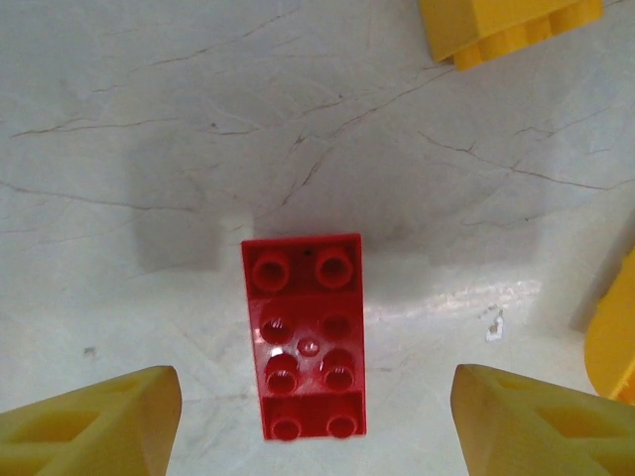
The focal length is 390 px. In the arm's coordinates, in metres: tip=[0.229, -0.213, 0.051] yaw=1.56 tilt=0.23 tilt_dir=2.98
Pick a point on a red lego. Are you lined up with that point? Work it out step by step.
Red lego: at (305, 299)
Where the gripper would land: (312, 354)
Offset right in the picture ≈ -0.002 m
Offset up in the picture ≈ 0.016 m
Picture right, in the arm's axes = (cos(yaw), sin(yaw)) = (cos(1.56), sin(1.56)) = (0.011, 1.000)
Picture up, in the arm's axes = (-sin(yaw), cos(yaw)) = (-1.000, 0.011)
Move = offset right · picture right + offset up · picture up = -0.002 · (0.011, 1.000) + 0.016 · (-1.000, 0.011) = (-0.016, -0.002) m
Target = tip + move = (0.229, -0.213) + (-0.016, -0.002) = (0.213, -0.215) m
Distance to move = √((-0.016)² + (-0.002)²) = 0.016 m
Lined up (within 0.02 m)? 0.016 < 0.02, so yes
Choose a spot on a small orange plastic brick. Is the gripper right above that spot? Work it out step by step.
Small orange plastic brick: at (472, 32)
Where the gripper would land: (312, 354)
Offset right in the picture ≈ 0.033 m
Offset up in the picture ≈ 0.078 m
Picture right, in the arm's axes = (cos(yaw), sin(yaw)) = (cos(1.56), sin(1.56)) = (0.011, 1.000)
Picture up, in the arm's axes = (-sin(yaw), cos(yaw)) = (-1.000, 0.011)
Move = offset right · picture right + offset up · picture up = 0.033 · (0.011, 1.000) + 0.078 · (-1.000, 0.011) = (-0.078, 0.034) m
Target = tip + move = (0.229, -0.213) + (-0.078, 0.034) = (0.151, -0.179) m
Distance to move = √((-0.078)² + 0.034²) = 0.085 m
Lined up (within 0.02 m)? 0.085 ≥ 0.02, so no
